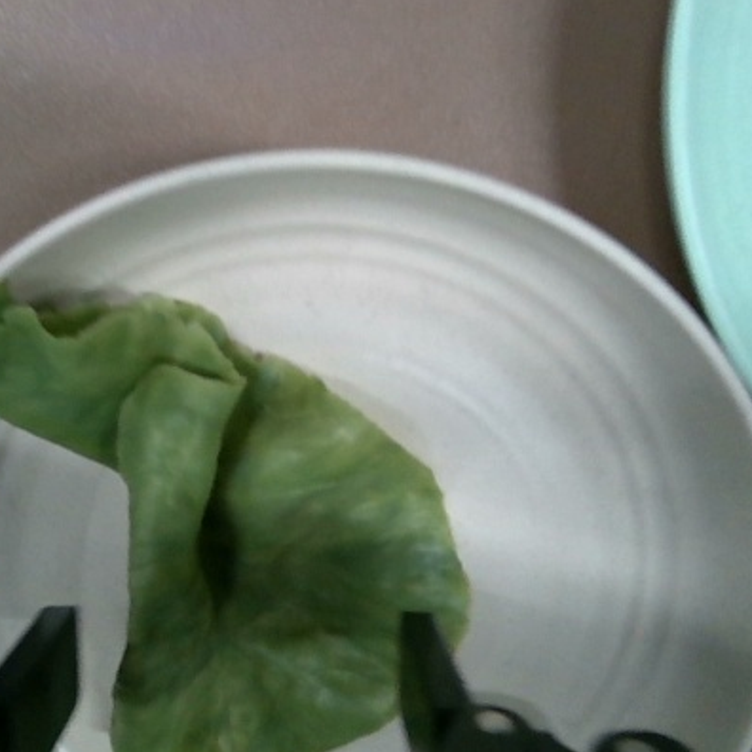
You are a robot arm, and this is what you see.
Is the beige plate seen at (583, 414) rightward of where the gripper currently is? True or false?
true
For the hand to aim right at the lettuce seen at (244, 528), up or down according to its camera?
Move the hand up.
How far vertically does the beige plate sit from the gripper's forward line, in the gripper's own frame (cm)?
I'd say 5.7 cm up.
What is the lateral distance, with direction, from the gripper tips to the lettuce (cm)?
Estimate: 0.2 cm right.
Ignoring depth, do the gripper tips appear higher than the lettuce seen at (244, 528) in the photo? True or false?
False.
